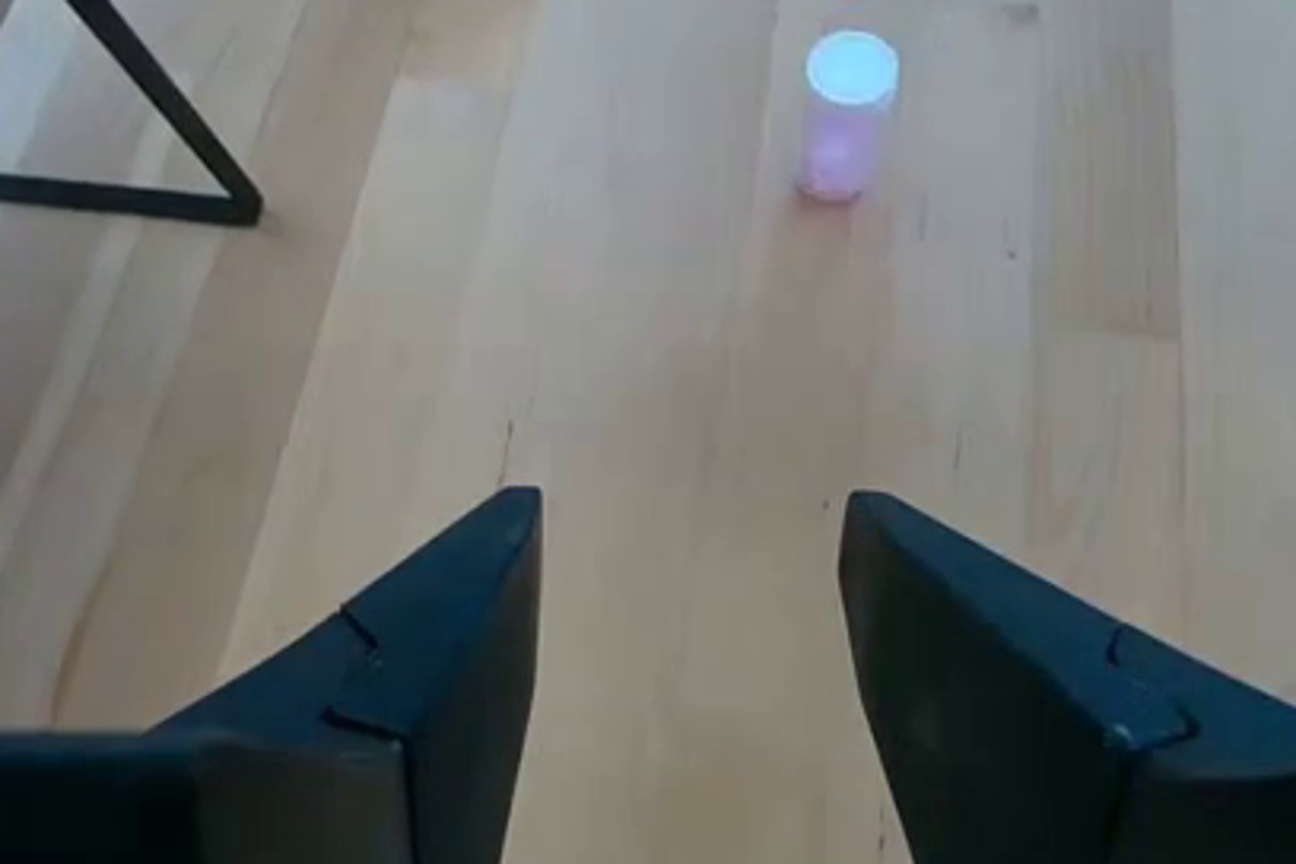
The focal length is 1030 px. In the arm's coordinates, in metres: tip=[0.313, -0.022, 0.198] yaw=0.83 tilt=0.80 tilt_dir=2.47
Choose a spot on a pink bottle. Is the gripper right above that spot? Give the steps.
Pink bottle: at (852, 65)
Where the gripper would land: (694, 740)
Error right in the picture ≈ 0.054 m
Error up in the picture ≈ 0.182 m
Picture right, in the arm's axes = (cos(yaw), sin(yaw)) = (cos(0.83), sin(0.83)) = (0.675, 0.738)
Picture up, in the arm's axes = (-sin(yaw), cos(yaw)) = (-0.738, 0.675)
Move = error right * picture right + error up * picture up = 0.054 * (0.675, 0.738) + 0.182 * (-0.738, 0.675) = (-0.098, 0.163) m
Goal = tip + move = (0.313, -0.022) + (-0.098, 0.163) = (0.215, 0.141) m
Distance to move = sqrt((-0.098)^2 + 0.163^2) = 0.190 m
Lined up (within 0.02 m)? 0.190 >= 0.02, so no
